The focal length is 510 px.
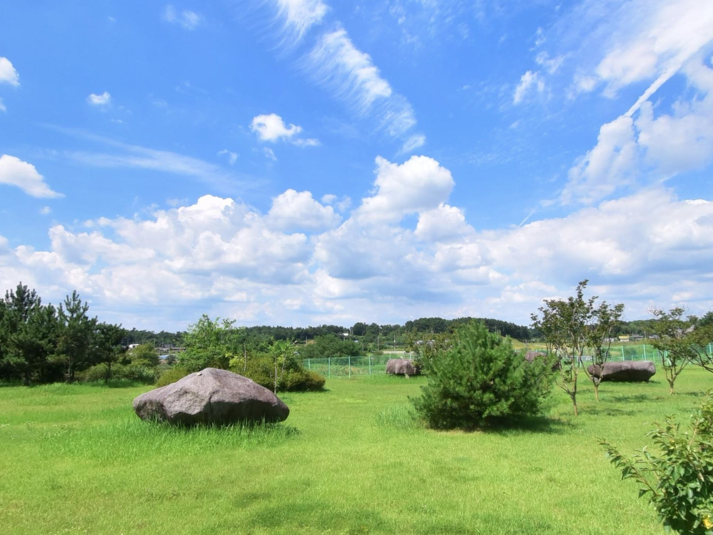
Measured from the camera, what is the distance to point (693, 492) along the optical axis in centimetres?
251

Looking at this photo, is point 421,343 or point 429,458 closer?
point 429,458

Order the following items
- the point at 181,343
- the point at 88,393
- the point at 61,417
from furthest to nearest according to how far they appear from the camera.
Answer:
the point at 181,343 → the point at 88,393 → the point at 61,417

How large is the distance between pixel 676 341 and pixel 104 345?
2891cm

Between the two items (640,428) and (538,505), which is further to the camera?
(640,428)

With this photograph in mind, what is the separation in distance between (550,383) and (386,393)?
11833 mm

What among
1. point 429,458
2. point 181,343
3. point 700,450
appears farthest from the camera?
point 181,343

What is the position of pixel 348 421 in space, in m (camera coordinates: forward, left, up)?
(13.43, 0.26, -4.19)

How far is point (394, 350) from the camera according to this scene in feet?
195

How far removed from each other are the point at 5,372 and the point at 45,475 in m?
27.9

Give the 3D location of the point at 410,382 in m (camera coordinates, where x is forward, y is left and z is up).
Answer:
(31.47, -3.29, -7.30)

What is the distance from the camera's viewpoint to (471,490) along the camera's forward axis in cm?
656

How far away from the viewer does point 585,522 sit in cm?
528

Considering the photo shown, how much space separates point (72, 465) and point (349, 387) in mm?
20629

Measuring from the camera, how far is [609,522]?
5257 mm

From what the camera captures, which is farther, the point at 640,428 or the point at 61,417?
the point at 61,417

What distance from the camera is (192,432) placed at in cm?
1049

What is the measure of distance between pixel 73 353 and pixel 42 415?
15.4m

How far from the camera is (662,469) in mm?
2628

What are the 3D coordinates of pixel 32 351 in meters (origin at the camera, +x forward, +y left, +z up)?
(27.99, 18.26, -4.88)

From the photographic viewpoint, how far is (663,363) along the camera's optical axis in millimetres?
19715

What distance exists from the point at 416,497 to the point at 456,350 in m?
6.16

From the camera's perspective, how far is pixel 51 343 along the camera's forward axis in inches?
1111
